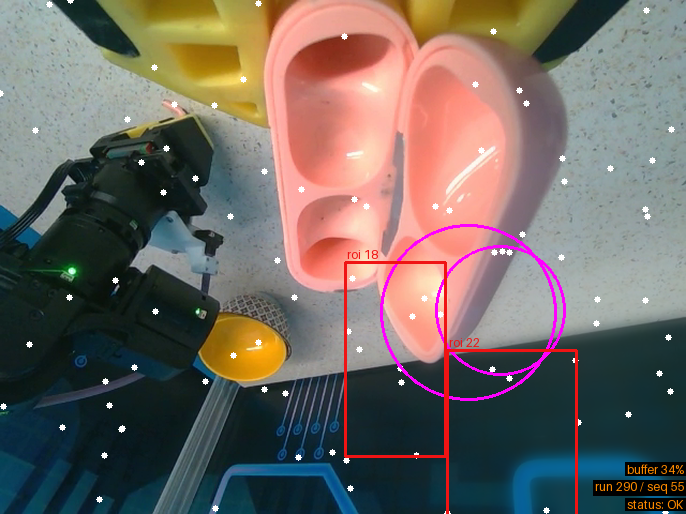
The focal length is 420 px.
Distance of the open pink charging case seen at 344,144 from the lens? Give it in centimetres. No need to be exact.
7 centimetres
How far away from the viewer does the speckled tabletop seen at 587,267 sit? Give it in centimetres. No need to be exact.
42 centimetres
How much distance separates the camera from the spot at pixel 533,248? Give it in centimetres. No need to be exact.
42 centimetres
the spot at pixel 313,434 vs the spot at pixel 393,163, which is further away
The spot at pixel 313,434
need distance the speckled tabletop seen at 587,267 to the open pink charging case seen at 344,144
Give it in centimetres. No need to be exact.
43 centimetres
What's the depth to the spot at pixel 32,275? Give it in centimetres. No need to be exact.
24 centimetres
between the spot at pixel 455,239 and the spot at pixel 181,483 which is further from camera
The spot at pixel 181,483
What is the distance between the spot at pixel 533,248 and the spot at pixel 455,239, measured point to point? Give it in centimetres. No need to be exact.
40 centimetres
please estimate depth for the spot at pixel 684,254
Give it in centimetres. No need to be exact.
39 centimetres
